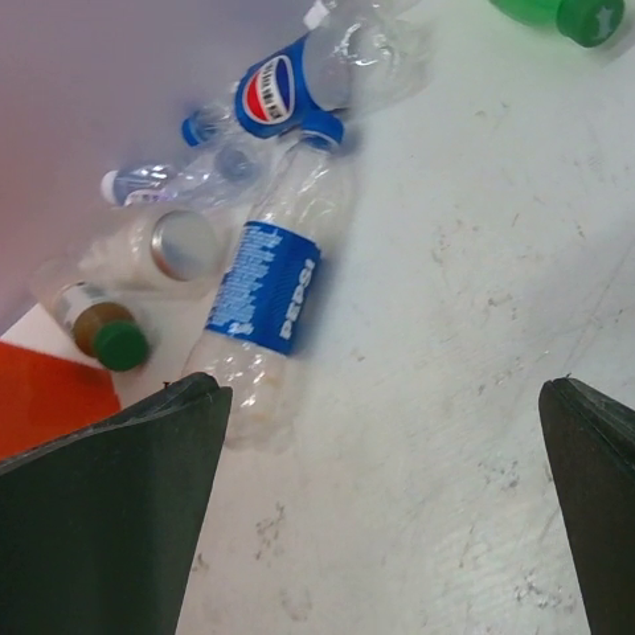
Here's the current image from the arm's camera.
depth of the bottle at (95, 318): 19 inches.
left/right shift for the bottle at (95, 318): 10 inches to the left.
